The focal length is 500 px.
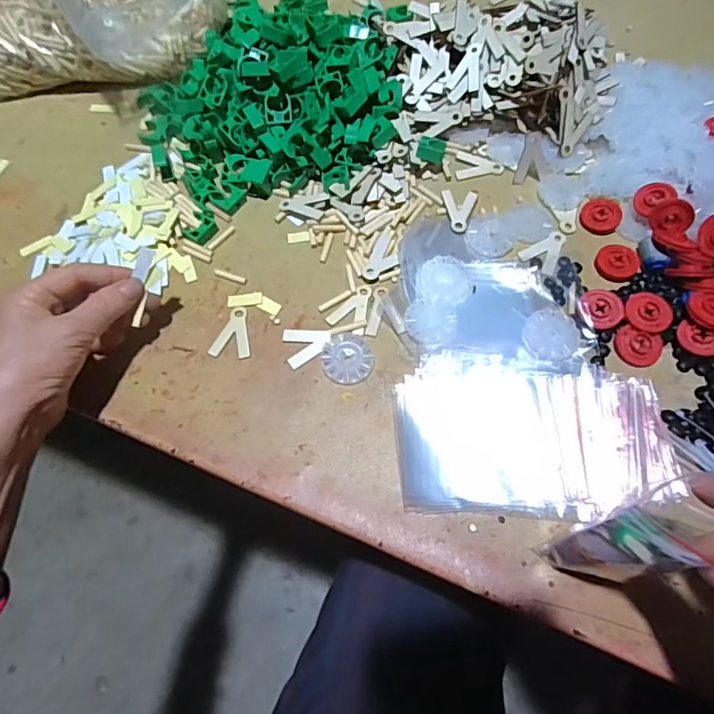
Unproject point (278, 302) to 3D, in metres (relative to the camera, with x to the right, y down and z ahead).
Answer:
(-0.063, -0.045, 0.401)

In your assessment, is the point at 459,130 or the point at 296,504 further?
the point at 459,130

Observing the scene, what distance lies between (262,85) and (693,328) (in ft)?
1.354

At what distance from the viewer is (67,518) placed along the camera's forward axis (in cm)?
102.0

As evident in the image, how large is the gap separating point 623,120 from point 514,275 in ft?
0.618

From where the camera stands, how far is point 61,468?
107.2 centimetres

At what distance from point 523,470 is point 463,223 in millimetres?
209

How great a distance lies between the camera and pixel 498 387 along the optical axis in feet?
1.171

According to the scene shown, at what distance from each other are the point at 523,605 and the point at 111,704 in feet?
2.999

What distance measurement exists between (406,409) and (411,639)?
180mm

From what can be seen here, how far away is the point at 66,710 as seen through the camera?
0.923 metres

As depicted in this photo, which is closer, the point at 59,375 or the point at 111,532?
the point at 59,375

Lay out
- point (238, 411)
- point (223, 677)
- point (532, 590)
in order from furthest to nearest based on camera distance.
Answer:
point (223, 677), point (238, 411), point (532, 590)

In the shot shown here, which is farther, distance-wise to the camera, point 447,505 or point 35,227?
point 35,227

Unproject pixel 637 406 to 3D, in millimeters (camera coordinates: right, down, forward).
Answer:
(194, 33, 343)

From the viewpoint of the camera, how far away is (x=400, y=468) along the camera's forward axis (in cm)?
34.0

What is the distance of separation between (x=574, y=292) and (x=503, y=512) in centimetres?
17.9

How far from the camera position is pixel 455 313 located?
0.381 m

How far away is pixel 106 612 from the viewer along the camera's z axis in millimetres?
972

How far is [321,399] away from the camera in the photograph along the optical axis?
369mm

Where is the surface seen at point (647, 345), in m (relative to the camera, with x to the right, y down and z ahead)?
(0.215, -0.009, 0.362)

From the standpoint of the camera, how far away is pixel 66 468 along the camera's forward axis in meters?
1.072

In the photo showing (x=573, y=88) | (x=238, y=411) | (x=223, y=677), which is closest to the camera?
(x=238, y=411)
